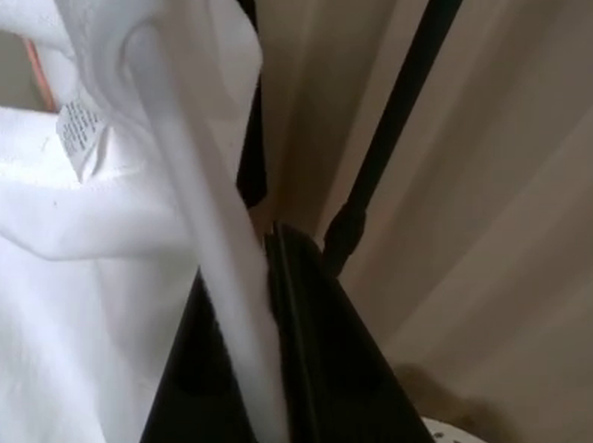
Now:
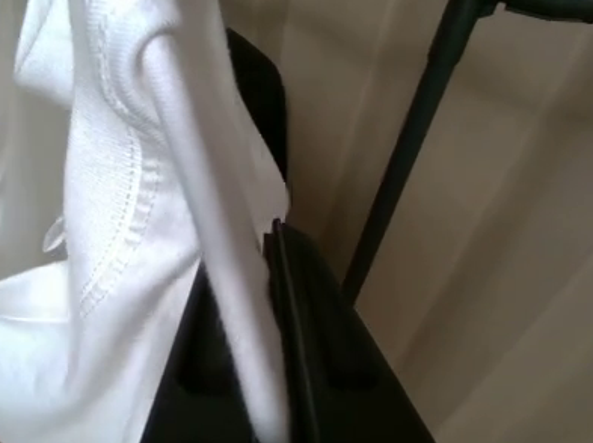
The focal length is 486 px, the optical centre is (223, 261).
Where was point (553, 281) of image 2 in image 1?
[556, 128]
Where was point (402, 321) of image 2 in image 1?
[388, 196]
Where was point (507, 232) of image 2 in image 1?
[510, 81]
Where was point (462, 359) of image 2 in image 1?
[452, 224]
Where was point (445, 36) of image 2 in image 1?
out of view
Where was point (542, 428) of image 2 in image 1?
[531, 278]
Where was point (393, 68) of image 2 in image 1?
out of view
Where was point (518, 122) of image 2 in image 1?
out of view
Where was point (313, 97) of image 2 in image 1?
out of view
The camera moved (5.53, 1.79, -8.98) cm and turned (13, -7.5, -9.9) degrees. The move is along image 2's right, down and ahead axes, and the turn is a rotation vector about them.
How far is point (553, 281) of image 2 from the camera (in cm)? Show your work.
In image 1: (556, 128)
Lens distortion: small
With the camera's turn undone = (556, 128) rotated by (-13, 7.5, 9.9) degrees = (660, 302)
Shift in x = 660 − 553 = 107 px
Pixels from centre = 660 − 223 = 437 px
Depth = (focal length × move right − pixels from centre × move ahead) / shift = (486 × 5.53 − 437 × (-8.98)) / 107 = (2687.58 − (-3924.26)) / 107 = 6611.84 / 107 = 61.8 cm
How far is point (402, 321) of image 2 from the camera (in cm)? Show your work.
In image 1: (388, 196)
Lens distortion: small
With the camera's turn undone = (388, 196) rotated by (-13, 7.5, 9.9) degrees = (463, 343)
Shift in x = 463 − 402 = 61 px
Pixels from centre = 463 − 223 = 240 px
Depth = (focal length × move right − pixels from centre × move ahead) / shift = (486 × 5.53 − 240 × (-8.98)) / 61 = (2687.58 − (-2155.2)) / 61 = 4842.78 / 61 = 79.4 cm
